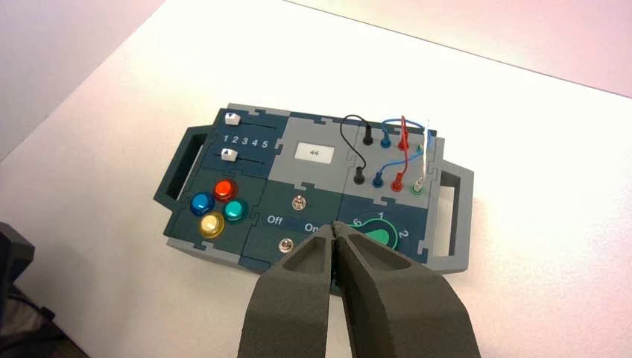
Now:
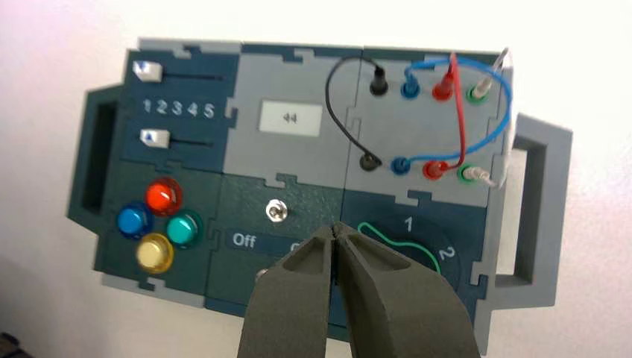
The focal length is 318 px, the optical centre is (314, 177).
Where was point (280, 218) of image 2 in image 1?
[300, 207]
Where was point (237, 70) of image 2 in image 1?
[286, 124]
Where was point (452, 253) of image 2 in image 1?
[406, 234]
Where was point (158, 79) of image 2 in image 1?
[237, 123]
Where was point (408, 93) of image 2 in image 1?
[384, 145]
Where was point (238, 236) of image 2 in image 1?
[271, 217]
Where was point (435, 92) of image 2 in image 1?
[399, 145]
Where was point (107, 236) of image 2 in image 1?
[179, 213]
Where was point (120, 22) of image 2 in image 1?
[204, 99]
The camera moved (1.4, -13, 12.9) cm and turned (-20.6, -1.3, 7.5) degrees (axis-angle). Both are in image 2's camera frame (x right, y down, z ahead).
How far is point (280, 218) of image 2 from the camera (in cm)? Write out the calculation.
Same point in image 1: (300, 207)
Lens distortion: small
With the camera's turn undone = (300, 207) rotated by (20.6, 1.3, -7.5) degrees = (303, 92)
Parallax in y = 92 − 218 = -126 px
Pixels from centre = 92 − 177 = -85 px
Depth = (focal length × move down − pixels from centre × move ahead) / parallax = (318 × (-13) − (-85) × 12.9) / (-126) = (-4134 − (-1096.5)) / (-126) = -3037.5 / (-126) = 24.1 cm
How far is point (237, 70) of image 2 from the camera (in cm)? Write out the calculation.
Same point in image 1: (286, 124)
Lens distortion: small
With the camera's turn undone = (286, 124) rotated by (20.6, 1.3, -7.5) degrees = (274, -2)
Parallax in y = -2 − 70 = -72 px
Pixels from centre = -2 − 177 = -179 px
Depth = (focal length × move down − pixels from centre × move ahead) / parallax = (318 × (-13) − (-179) × 12.9) / (-72) = (-4134 − (-2309.1)) / (-72) = -1824.9 / (-72) = 25.3 cm
